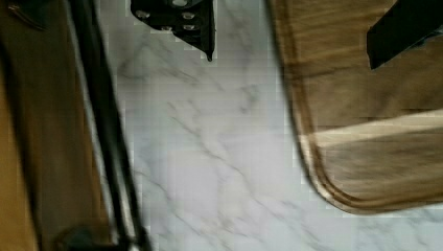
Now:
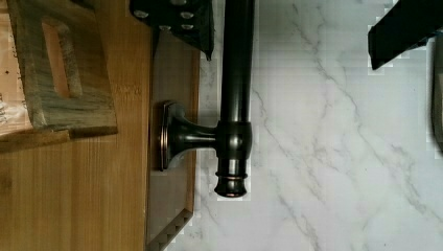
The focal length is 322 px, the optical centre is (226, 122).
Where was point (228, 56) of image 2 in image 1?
[110, 179]
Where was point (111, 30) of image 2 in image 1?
out of view
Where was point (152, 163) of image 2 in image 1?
out of view
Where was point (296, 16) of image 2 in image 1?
[174, 113]
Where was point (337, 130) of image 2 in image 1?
[235, 200]
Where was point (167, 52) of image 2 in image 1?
[53, 190]
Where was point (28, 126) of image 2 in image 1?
out of view
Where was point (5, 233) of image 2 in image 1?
out of view
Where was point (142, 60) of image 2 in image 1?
[22, 217]
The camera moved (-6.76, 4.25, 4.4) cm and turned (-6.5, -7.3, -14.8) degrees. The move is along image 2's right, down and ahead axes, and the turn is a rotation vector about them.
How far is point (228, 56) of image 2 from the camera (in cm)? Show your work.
Match in image 1: (110, 179)
Lens distortion: small
With the camera's turn undone = (110, 179) rotated by (6.5, 7.3, 14.8) degrees = (149, 116)
Parallax in x = 149 − 228 = -79 px
Pixels from centre = 149 − 226 = -77 px
Depth = (focal length × move right − pixels from centre × move ahead) ÷ parallax = (322 × (-6.76) − (-77) × 4.4) ÷ (-79) = (-2176.72 − (-338.8)) ÷ (-79) = -1837.92 ÷ (-79) = 23.3 cm
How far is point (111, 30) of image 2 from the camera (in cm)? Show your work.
Match in image 1: out of view, so can't triangulate
Depth by eye ≈ 19.7 cm
